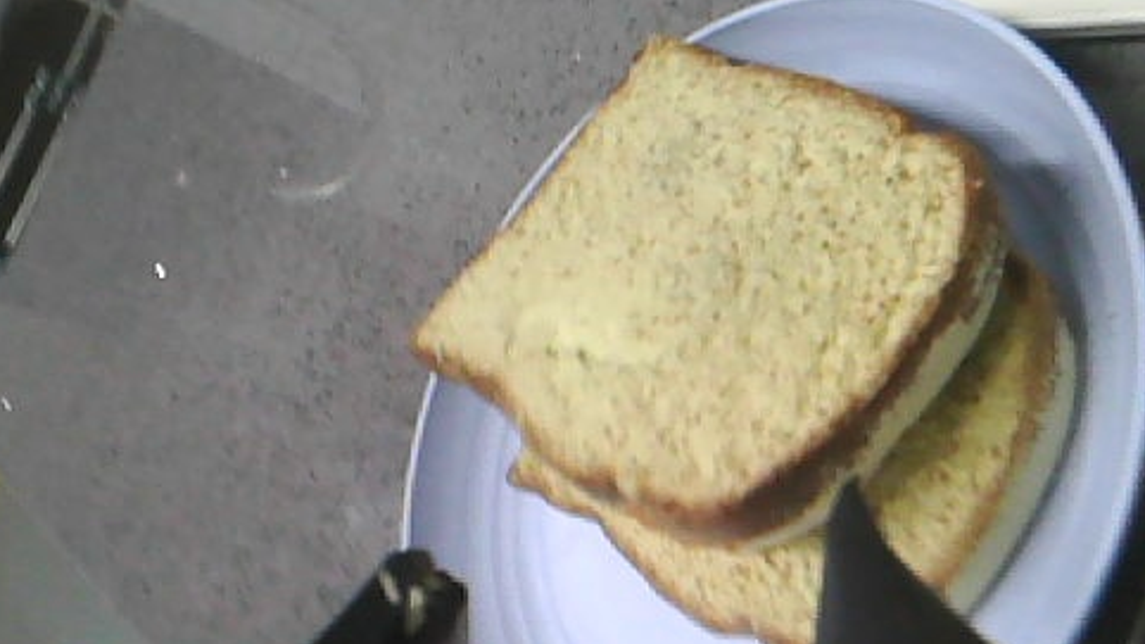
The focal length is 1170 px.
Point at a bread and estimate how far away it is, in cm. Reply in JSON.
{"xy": [737, 288], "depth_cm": 24.9}
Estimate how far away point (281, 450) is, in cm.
48.4
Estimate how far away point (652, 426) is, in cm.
24.6
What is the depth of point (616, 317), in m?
0.27
